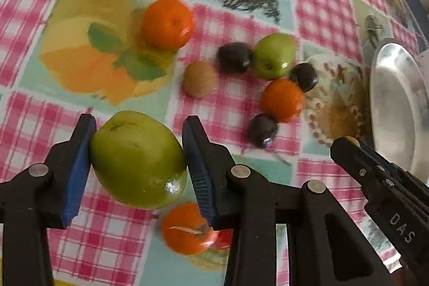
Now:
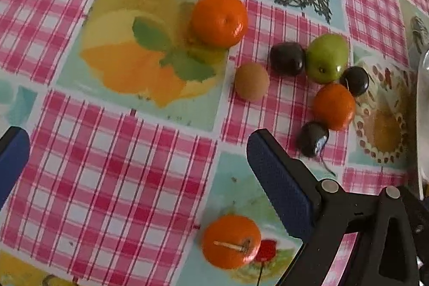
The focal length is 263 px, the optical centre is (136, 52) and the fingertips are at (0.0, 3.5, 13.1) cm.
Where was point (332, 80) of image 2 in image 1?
[278, 76]
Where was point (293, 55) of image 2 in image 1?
[240, 54]
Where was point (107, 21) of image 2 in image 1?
[65, 27]
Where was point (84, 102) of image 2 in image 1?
[45, 102]
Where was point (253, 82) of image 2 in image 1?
[201, 80]
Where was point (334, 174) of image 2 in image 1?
[289, 164]
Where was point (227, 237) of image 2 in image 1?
[184, 222]
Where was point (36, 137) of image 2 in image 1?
[2, 136]
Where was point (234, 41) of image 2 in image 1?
[181, 43]
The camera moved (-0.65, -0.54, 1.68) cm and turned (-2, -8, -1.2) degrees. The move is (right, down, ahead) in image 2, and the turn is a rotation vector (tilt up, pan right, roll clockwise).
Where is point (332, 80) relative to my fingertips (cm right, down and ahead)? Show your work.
In image 1: (278, 76)
Lens distortion: too large to triangulate
Depth ≈ 15.7 cm
Right of the camera ≈ 14.7 cm
Down from the camera ≈ 2.1 cm
From the fingertips = (right, down, depth) - fingertips = (14.7, 2.1, 15.7) - (0.0, 3.5, 13.1) = (14.7, -1.4, 2.6) cm
Between the fingers? no
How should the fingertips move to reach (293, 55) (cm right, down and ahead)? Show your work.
In image 1: (240, 54)
Lens distortion: too large to triangulate
Depth ≈ 16.7 cm
Right of the camera ≈ 11.4 cm
Down from the camera ≈ 0.2 cm
From the fingertips = (right, down, depth) - fingertips = (11.4, 0.2, 16.7) - (0.0, 3.5, 13.1) = (11.4, -3.3, 3.6) cm
Between the fingers? no
